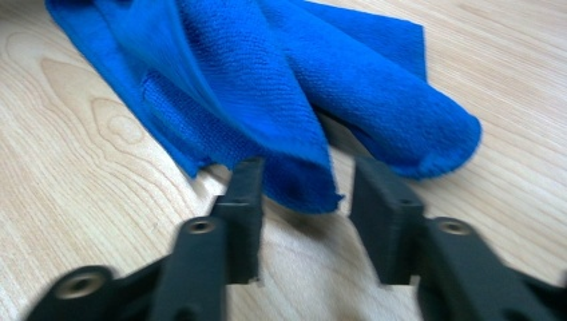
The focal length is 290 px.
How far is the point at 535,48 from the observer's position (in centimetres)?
18.5

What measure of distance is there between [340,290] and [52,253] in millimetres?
114

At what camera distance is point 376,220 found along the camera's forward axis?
78 mm

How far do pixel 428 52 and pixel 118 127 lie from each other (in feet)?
0.618

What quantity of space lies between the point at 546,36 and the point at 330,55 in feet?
0.539

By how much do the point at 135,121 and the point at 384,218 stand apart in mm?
135

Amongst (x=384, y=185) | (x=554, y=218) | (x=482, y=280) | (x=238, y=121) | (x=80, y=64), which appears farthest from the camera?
(x=80, y=64)

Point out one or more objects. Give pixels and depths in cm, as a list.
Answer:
- cloth (268, 74): 10.3 cm

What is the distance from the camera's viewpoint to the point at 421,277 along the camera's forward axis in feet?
0.226

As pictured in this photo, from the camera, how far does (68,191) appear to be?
0.429ft

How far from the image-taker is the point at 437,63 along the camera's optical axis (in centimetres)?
17.7

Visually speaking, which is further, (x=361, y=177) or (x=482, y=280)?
(x=361, y=177)

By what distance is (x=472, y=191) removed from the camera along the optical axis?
0.426ft

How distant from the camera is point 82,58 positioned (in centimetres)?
18.2

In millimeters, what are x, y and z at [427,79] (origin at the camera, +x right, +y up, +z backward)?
(84, 47, -168)

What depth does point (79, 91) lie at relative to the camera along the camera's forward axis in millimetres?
166

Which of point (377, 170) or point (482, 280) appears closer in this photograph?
point (482, 280)

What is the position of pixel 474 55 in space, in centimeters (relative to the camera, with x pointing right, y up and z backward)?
(12.0, 6.6, -18.1)
